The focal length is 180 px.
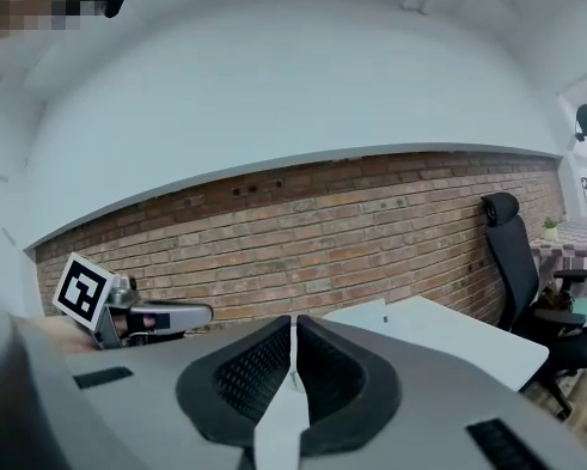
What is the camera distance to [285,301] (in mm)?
741

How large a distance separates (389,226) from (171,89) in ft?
4.085

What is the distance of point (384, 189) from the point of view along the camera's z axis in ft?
2.485

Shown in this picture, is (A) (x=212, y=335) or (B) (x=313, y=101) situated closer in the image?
(A) (x=212, y=335)

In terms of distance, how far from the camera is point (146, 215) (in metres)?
0.772

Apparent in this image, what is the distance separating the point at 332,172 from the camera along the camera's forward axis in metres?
0.764

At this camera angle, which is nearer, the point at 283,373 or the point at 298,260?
the point at 283,373

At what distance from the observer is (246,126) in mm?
636

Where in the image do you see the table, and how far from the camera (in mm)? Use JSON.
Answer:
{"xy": [452, 336], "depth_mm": 388}

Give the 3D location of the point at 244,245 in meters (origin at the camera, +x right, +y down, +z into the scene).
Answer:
(-0.209, 0.046, 0.756)

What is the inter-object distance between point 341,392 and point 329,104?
0.841m

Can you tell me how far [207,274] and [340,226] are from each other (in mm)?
616

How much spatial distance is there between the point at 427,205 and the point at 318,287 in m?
0.654

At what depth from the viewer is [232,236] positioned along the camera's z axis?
2.490 ft

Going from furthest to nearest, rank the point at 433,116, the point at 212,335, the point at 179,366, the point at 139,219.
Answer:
the point at 139,219
the point at 433,116
the point at 212,335
the point at 179,366

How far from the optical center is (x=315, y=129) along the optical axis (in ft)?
2.073

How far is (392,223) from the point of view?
750 mm

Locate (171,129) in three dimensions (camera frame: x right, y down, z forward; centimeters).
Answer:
(-53.6, -45.8, 63.9)
